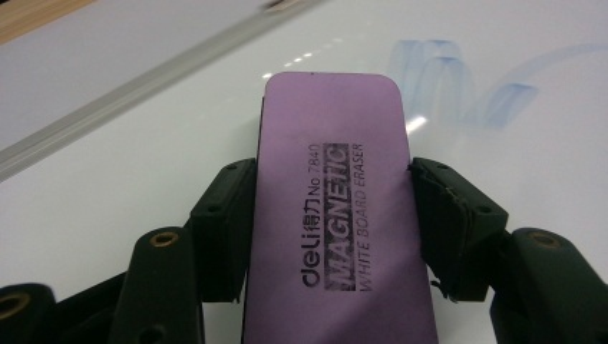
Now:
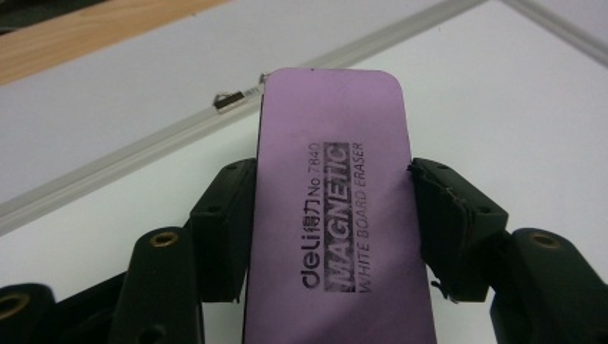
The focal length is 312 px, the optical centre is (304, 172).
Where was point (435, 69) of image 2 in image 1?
out of view
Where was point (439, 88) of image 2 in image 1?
out of view
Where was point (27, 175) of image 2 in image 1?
[86, 97]
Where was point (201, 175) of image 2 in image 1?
[260, 73]
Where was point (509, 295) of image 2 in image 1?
on the gripper
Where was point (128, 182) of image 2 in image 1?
[187, 87]
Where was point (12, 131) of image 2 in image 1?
[64, 61]
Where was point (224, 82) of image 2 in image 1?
out of view
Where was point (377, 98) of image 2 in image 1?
moved
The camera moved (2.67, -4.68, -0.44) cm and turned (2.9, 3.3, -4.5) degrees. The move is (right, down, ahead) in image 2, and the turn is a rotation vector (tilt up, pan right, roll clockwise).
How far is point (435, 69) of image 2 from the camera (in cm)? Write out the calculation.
Same point in image 1: out of view, so can't triangulate
Depth ≈ 20.4 cm
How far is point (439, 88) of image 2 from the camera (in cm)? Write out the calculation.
Same point in image 1: out of view, so can't triangulate
Depth ≈ 19.6 cm
